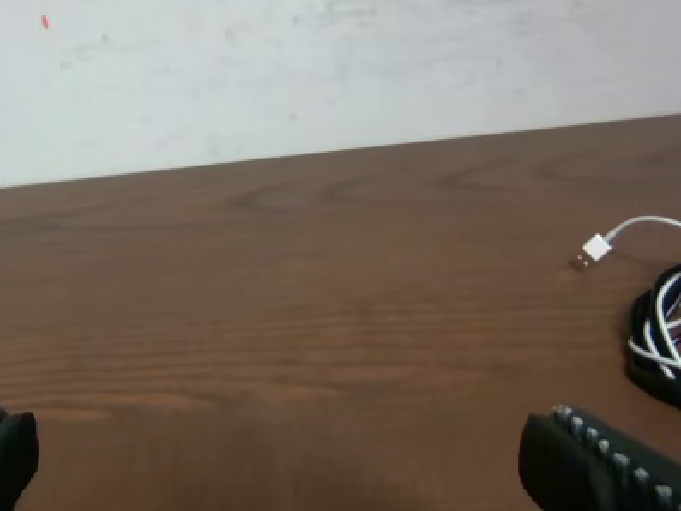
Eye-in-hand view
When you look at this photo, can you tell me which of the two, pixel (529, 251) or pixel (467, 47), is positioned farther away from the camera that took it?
pixel (467, 47)
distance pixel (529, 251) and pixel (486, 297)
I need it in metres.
0.069 m
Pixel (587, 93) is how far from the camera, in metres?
0.622 m
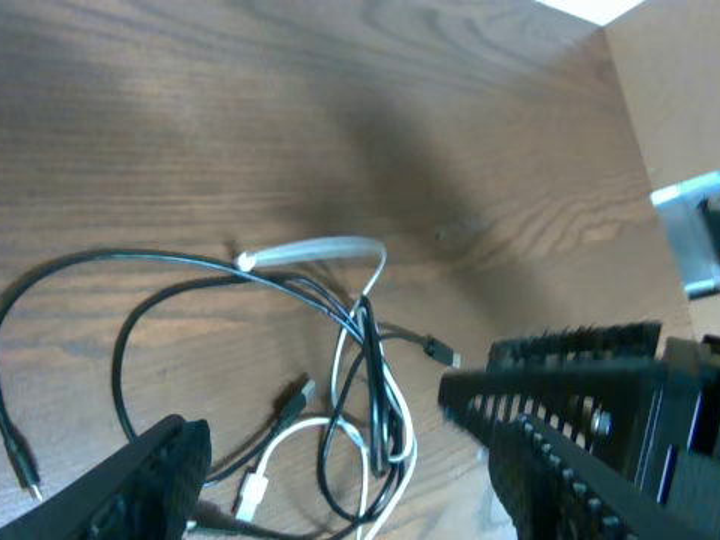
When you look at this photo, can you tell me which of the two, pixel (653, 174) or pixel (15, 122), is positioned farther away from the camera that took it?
pixel (653, 174)
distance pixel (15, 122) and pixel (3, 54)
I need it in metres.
0.040 m
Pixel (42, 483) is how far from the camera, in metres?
0.241 m
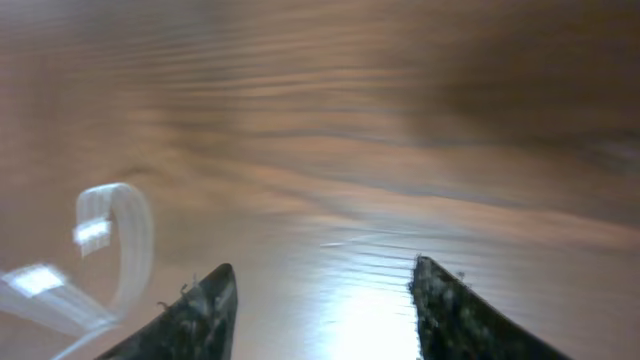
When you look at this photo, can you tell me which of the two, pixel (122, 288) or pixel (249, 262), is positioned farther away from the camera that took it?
pixel (122, 288)
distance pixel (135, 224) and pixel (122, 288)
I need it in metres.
0.063 m
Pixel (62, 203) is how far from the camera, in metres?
0.323 m
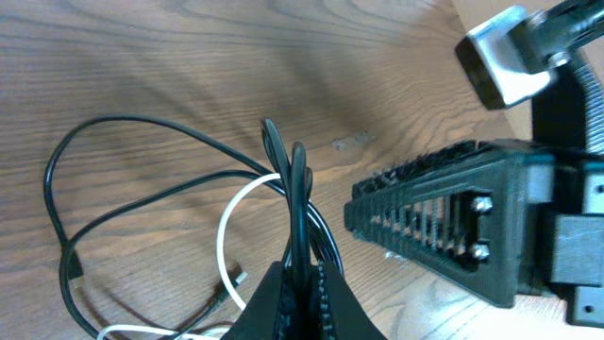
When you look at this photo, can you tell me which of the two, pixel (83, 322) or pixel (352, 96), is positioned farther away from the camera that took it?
pixel (352, 96)
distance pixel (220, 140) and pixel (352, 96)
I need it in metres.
0.222 m
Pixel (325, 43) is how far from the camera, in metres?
0.460 m
